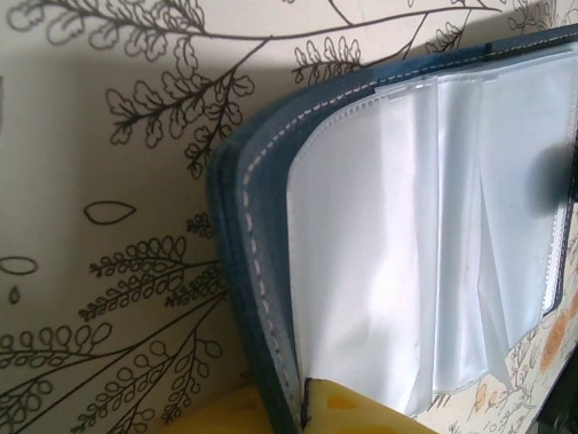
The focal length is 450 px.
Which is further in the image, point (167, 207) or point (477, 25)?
point (477, 25)

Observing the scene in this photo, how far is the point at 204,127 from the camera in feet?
0.23

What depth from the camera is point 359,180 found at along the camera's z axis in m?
0.09

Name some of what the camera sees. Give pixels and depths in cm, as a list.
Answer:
- floppy card holder (428, 229): 11.5 cm

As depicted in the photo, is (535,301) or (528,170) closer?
(528,170)

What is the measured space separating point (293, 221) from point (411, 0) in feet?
0.18

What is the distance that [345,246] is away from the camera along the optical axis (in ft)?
0.31

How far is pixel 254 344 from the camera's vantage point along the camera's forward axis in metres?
0.07

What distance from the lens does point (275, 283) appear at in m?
0.07

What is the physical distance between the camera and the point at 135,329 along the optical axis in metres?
0.07

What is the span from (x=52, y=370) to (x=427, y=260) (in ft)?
0.30

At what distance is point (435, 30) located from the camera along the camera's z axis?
4.19 inches

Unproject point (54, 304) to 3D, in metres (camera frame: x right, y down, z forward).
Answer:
(-0.032, 0.012, 0.059)

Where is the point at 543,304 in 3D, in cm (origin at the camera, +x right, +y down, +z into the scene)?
(10.1, 3.5, 17.6)

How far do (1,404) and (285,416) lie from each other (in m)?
0.04

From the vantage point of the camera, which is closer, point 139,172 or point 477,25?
point 139,172

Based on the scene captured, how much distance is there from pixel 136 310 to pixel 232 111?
35mm

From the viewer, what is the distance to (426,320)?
0.13m
